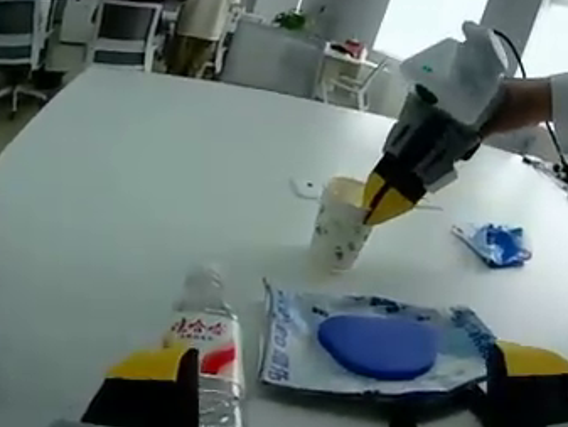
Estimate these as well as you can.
Question: How far from the camera would you say the desk at x=113, y=215 is, in meters?
Answer: ~0.361 metres

Question: Taking 0.31 metres as the threshold, is the spot at pixel x=213, y=301 beyond it from the camera? Return a boolean.
Answer: false

Question: So how far away from us is the clamped paper cup at x=339, y=227 in this picture, in meters?
Answer: ~0.341 metres

Question: How much more distant than the spot at pixel x=326, y=362 is the white counter at x=113, y=181, in meters?
Answer: ~0.152 metres

Question: Distance of the spot at pixel x=209, y=110 relative to the clamped paper cup at x=339, y=227, in meters?
Answer: ~0.503 metres

Question: farther from camera: the spot at pixel x=199, y=61 than the blue-disc packet at x=371, y=346? Return a boolean.
Answer: true

Question: How far do you reckon the desk at x=113, y=215 is from the white counter at x=113, y=181, in meters?
Answer: ~0.073 metres

Question: Given the spot at pixel x=105, y=149 and the spot at pixel x=494, y=12, return the one closer to the camera.
Answer: the spot at pixel x=105, y=149

